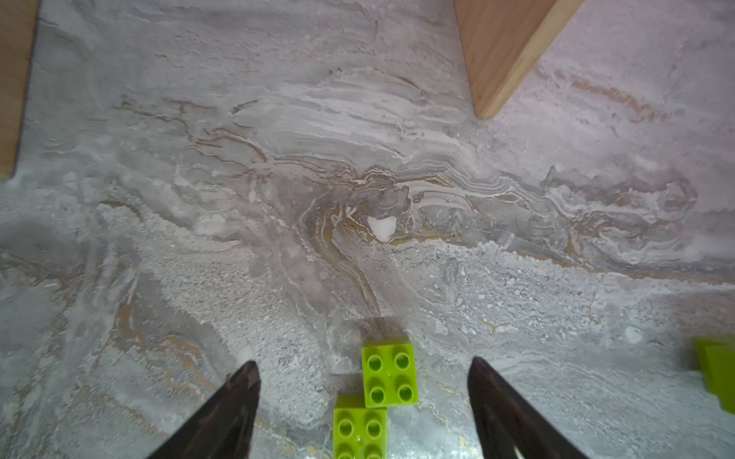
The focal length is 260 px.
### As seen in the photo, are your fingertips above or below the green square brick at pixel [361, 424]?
above

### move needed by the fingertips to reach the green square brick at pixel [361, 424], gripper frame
left: 0.002 metres / down: 0.077 metres / forward: 0.023 metres

